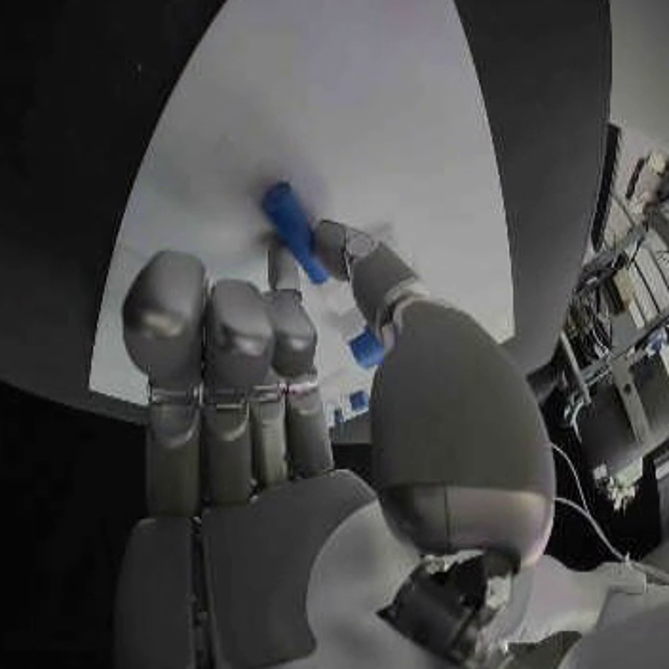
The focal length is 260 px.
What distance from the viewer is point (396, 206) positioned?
12.6 centimetres

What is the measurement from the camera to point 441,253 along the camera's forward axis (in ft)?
0.520

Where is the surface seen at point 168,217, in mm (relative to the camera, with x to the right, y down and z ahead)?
(-81, -45, 104)

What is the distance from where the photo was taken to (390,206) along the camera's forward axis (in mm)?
126

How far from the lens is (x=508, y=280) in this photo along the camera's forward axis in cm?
19.9

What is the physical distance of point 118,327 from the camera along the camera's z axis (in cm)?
15.5

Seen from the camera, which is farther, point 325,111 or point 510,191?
point 510,191

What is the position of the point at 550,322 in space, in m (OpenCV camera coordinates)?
(0.336, -0.013, 0.315)

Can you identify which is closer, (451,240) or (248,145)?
(248,145)

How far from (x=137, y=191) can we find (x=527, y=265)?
0.939ft

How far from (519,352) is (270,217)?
0.454 metres

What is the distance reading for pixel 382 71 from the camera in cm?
7.6

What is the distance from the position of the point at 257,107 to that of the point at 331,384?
0.240 meters

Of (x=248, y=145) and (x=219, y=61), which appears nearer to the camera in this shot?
(x=219, y=61)

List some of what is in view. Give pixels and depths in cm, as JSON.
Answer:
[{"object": "small blue peg", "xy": [286, 230], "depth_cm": 11.3}, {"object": "board", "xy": [360, 82], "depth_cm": 7.9}]

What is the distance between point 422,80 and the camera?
8.0cm

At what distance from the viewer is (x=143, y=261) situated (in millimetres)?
120

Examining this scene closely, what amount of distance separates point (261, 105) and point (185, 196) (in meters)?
0.049
